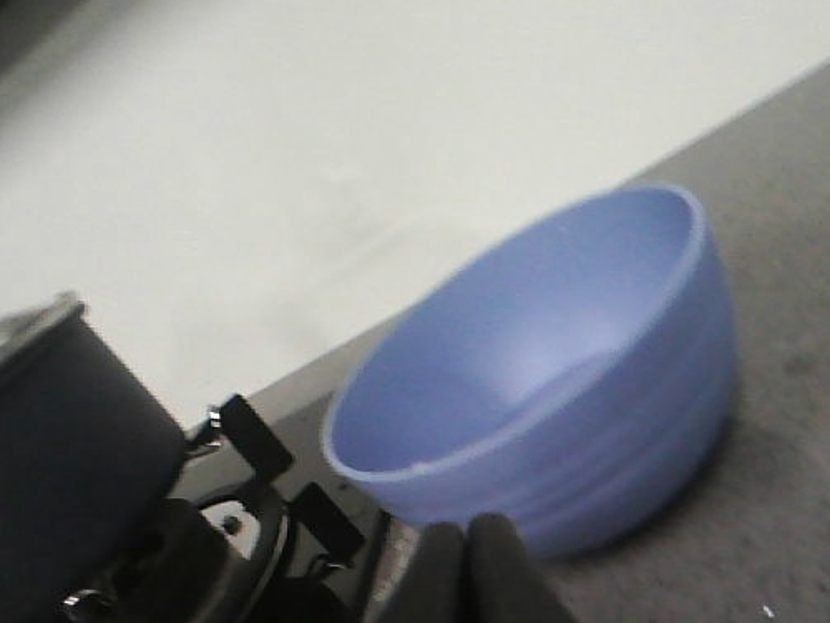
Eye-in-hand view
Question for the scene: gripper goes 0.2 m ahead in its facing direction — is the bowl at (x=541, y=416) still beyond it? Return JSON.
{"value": false}

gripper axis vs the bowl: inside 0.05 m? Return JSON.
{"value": true}

